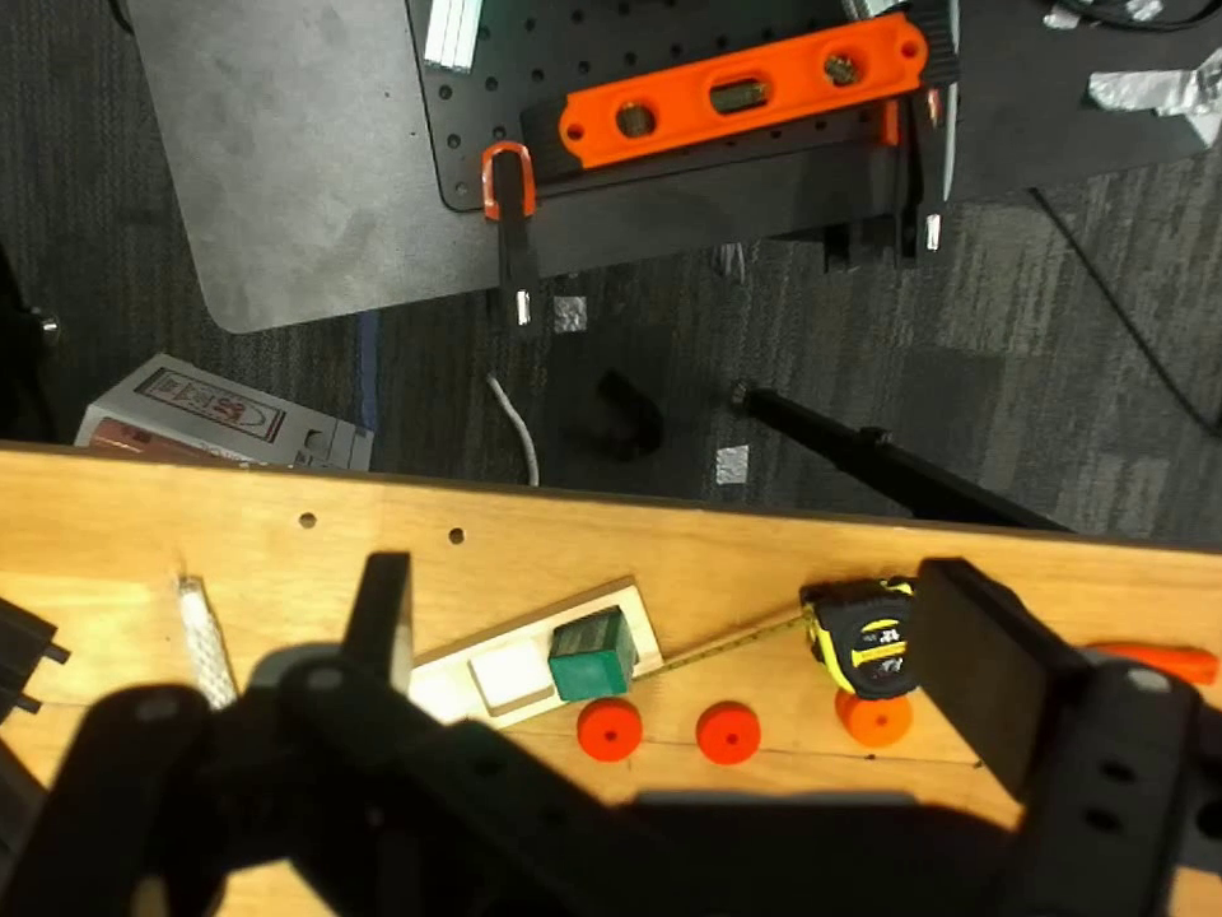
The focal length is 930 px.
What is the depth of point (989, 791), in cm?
56.8
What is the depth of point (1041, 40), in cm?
53.7
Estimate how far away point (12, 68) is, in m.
1.261
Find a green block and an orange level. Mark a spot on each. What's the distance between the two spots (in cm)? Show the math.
Green block: pixel (591, 645), depth ≈ 48.6 cm
Orange level: pixel (850, 65), depth ≈ 50.1 cm
Offset across the image ≈ 33.9 cm
Depth offset = 50.1 − 48.6 = 1.5 cm
Distance = √(offset across the image² + depth offset²) = √(33.9² + 1.5²) = 33.9 cm
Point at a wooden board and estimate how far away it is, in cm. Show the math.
Pixel: (483, 679)
Opposite edges: (515, 620), (549, 710)
Apparent size = √((549 − 515)² + (710 − 620)²) = 96 px
Physical size ≈ 5.7 cm
Distance = focal length × physical size / apparent size = 930 × 5.7 / 96 = 55.2 cm
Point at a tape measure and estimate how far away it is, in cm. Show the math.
Pixel: (857, 609)
Opposite edges: (855, 581), (864, 697)
Apparent size = √((864 − 855)² + (697 − 581)²) = 116 px
Physical size ≈ 6.2 cm
Distance = focal length × physical size / apparent size = 930 × 6.2 / 116 = 49.7 cm
